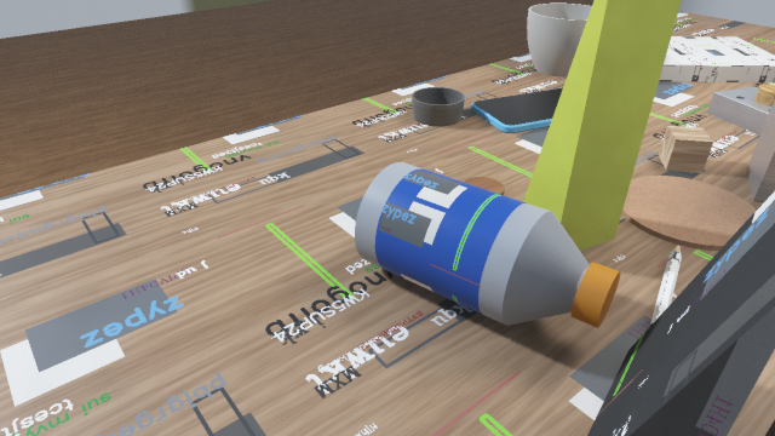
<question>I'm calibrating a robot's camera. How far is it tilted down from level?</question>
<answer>33 degrees</answer>
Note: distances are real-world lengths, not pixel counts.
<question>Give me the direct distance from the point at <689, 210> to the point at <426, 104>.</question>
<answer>24.5 centimeters</answer>
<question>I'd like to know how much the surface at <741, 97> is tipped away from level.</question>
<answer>3 degrees</answer>
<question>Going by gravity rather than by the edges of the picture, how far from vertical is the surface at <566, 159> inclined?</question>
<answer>0 degrees</answer>
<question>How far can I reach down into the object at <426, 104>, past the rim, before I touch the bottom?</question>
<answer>1.7 centimeters</answer>
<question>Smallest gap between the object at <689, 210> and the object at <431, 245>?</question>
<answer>10.5 centimeters</answer>
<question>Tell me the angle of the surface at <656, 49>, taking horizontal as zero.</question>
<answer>90 degrees</answer>
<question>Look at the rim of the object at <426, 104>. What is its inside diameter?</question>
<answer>4.9 centimeters</answer>
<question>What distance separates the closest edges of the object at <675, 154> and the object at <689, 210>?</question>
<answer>1.8 centimeters</answer>
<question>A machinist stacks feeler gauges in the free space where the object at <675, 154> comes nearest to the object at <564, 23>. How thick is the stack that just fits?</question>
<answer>20.3 centimeters</answer>
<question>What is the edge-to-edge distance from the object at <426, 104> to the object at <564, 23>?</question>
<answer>16.0 centimeters</answer>
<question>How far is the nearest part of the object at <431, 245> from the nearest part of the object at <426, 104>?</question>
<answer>18.5 centimeters</answer>
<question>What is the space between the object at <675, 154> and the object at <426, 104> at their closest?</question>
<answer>18.2 centimeters</answer>
